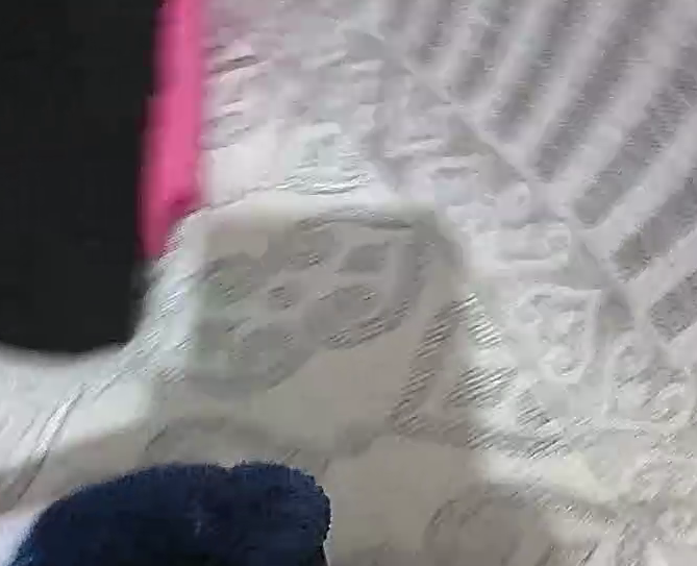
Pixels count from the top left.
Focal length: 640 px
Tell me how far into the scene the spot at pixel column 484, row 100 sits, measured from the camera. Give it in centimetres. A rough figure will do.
Roughly 23 centimetres.
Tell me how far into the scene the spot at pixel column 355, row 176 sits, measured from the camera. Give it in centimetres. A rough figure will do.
Roughly 28 centimetres.
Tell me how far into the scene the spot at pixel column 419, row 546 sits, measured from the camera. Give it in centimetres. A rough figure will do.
Roughly 19 centimetres.
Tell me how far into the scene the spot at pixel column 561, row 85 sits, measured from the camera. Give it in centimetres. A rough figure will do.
Roughly 21 centimetres.
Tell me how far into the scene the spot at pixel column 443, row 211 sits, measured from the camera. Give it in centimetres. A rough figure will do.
Roughly 26 centimetres.
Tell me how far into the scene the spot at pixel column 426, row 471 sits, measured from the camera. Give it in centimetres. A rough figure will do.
Roughly 21 centimetres.
